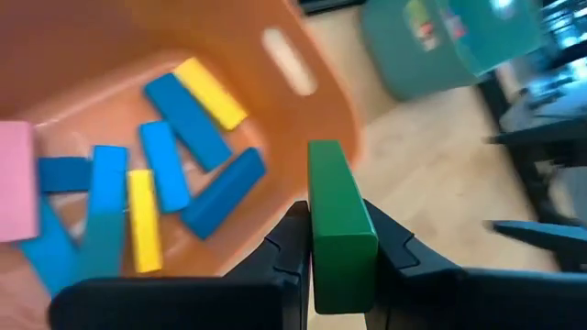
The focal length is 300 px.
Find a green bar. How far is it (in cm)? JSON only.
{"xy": [345, 236], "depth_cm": 6.9}
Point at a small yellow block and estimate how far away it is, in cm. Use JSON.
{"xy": [196, 78], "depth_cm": 26.9}
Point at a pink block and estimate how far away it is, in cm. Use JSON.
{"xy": [19, 193], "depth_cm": 18.3}
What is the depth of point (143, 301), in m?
0.035
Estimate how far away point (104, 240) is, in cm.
20.1
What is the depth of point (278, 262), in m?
0.064
